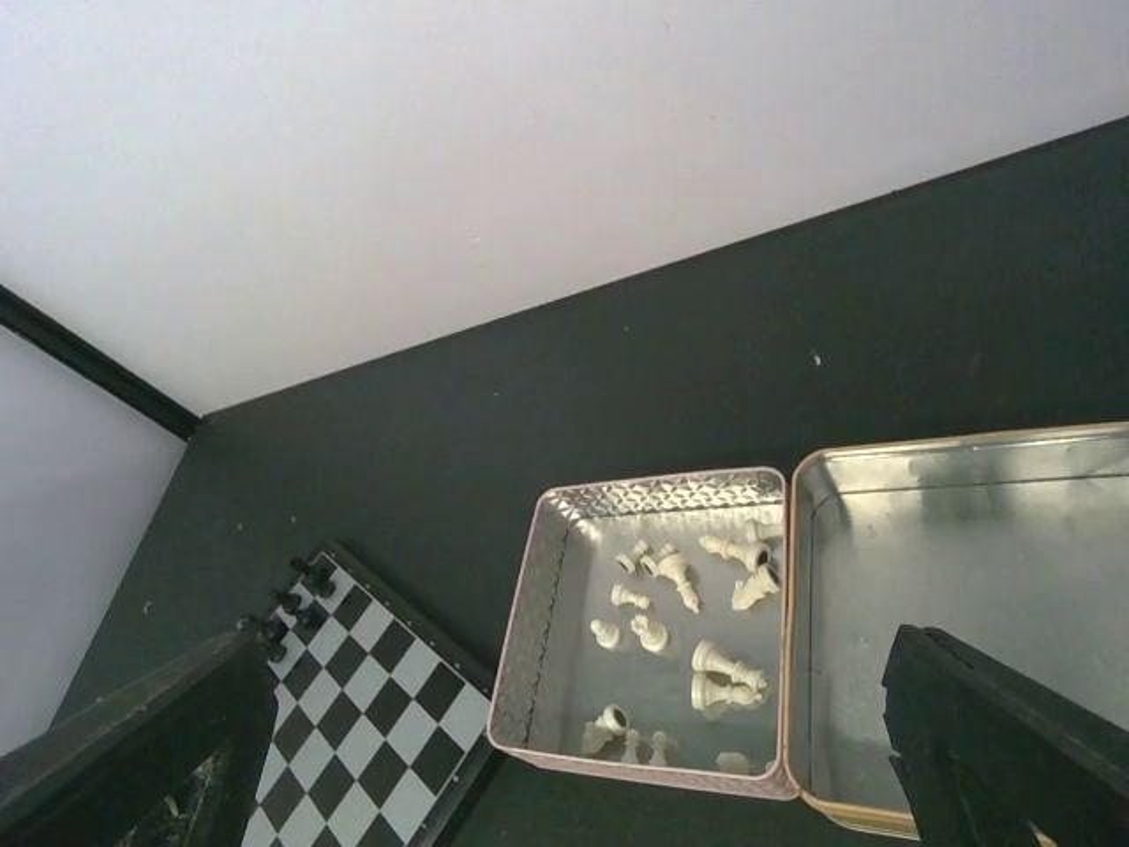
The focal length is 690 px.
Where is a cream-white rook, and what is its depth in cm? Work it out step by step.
Pixel: (708, 660)
Edges: (694, 653), (767, 676)
Size in pixels = sqrt((767 - 694)**2 + (676 - 653)**2) = 77 px
Physical size ~ 4.1 cm
Distance from the camera = focal length * physical size / size in pixels = 690 * 4.1 / 77 = 36.7 cm
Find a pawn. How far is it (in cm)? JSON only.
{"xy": [288, 600], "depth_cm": 58.9}
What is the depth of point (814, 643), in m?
0.379
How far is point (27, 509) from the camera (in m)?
0.792
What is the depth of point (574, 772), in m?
0.400
